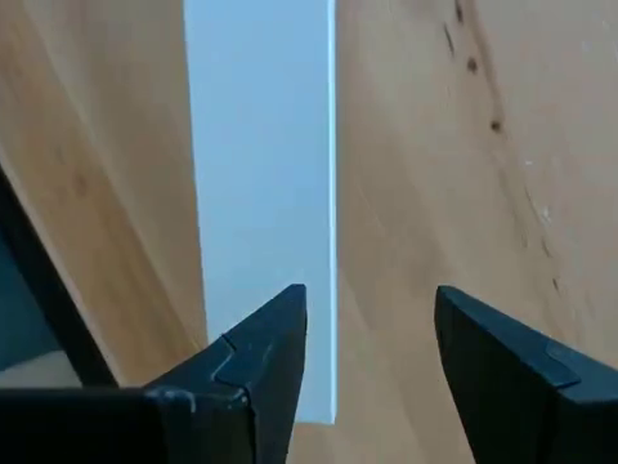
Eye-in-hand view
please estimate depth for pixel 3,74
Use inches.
8.2in or so.
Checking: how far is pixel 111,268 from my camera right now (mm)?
Maybe 217mm.
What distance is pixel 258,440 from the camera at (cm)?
I'd say 6.2cm.
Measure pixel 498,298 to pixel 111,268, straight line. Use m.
I get 0.189m.
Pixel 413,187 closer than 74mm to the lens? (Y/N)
N
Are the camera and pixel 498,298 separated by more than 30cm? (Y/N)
N
